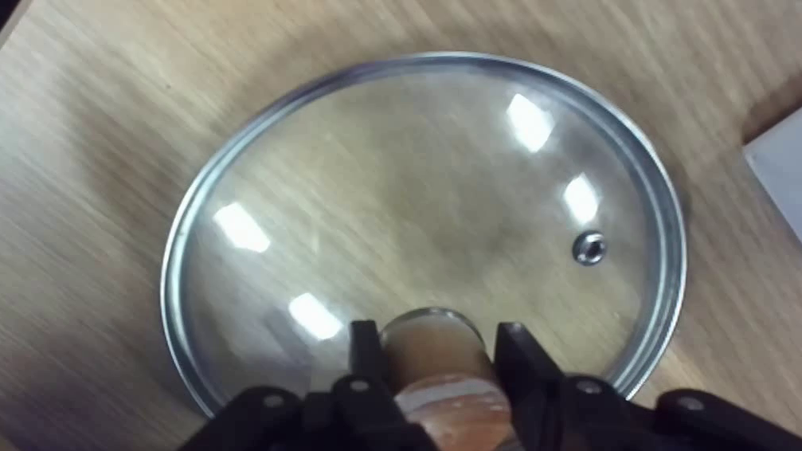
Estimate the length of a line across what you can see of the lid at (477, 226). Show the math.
Real size ≈ 17.4 cm
Edges: (168, 240), (681, 217)
Size in pixels = √((681 - 168)² + (240 - 217)²) = 514 px
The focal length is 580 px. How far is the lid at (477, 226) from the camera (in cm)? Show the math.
Depth = focal length × real size / size in pixels = 580 × 17.4 / 514 = 19.6 cm
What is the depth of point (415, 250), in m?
0.211
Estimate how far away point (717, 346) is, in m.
0.228
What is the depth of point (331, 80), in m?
0.180
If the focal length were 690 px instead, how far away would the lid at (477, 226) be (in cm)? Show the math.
Depth = focal length × real size / size in pixels = 690 × 17.4 / 514 = 23.4 cm
